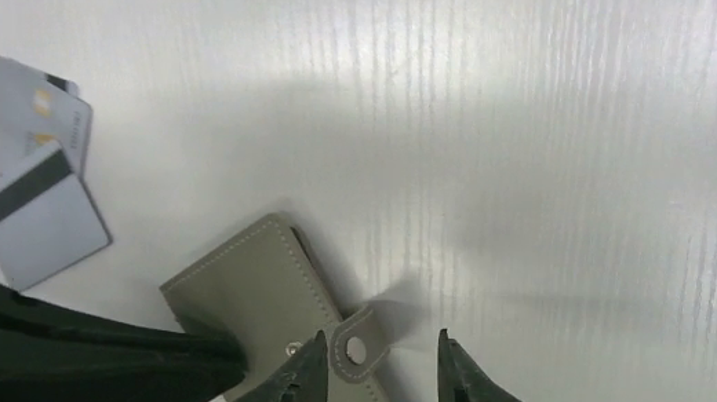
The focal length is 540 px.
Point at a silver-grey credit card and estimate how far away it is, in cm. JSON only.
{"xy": [36, 216], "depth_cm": 27.0}
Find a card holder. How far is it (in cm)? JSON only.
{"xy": [254, 288], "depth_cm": 21.7}
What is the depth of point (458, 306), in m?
0.20
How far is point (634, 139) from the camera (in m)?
0.17
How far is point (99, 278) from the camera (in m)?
0.27
